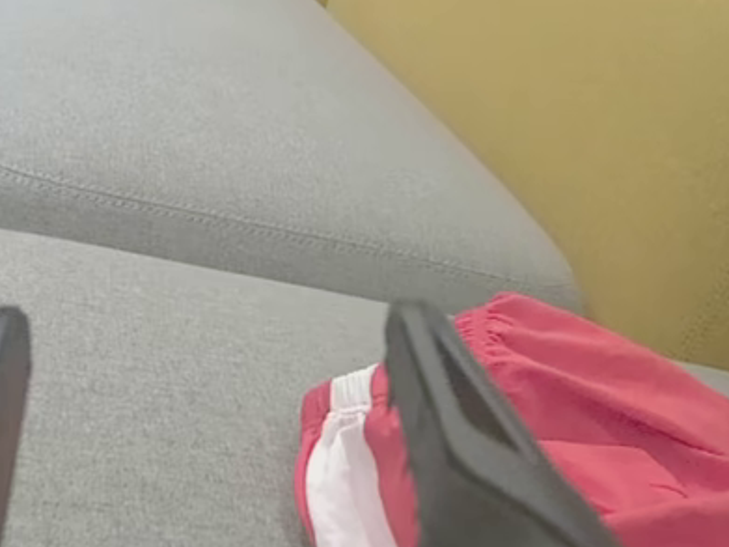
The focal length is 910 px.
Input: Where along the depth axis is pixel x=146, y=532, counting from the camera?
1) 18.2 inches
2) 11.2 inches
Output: 2)
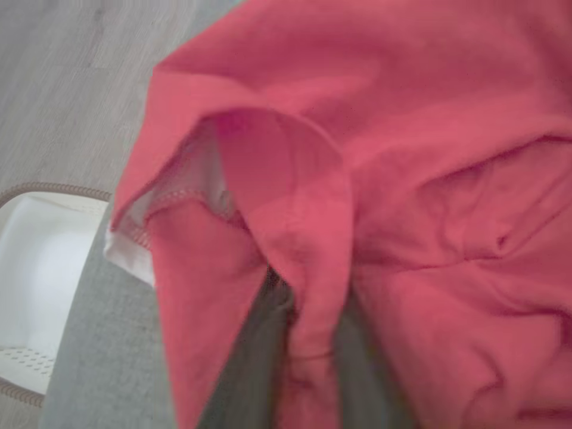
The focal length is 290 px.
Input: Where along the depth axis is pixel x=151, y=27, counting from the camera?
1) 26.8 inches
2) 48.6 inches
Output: 1)
